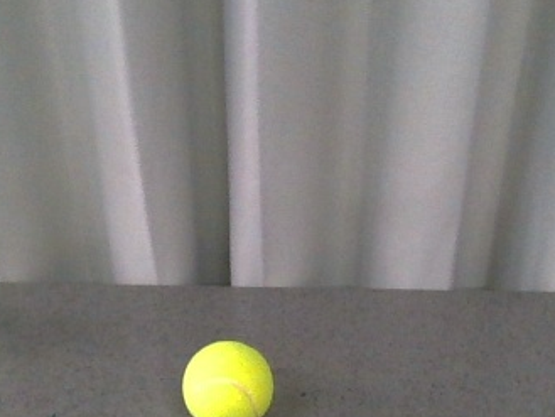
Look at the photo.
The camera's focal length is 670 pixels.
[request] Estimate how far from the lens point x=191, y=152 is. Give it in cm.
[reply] 67.6 centimeters
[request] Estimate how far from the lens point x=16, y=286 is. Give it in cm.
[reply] 70.2 centimeters
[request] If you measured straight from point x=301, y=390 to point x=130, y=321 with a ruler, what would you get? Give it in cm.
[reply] 19.3 centimeters
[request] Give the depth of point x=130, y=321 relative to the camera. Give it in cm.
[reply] 63.9 centimeters
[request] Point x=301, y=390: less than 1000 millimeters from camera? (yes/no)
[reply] Yes
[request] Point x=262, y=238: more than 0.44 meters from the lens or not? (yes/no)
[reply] Yes
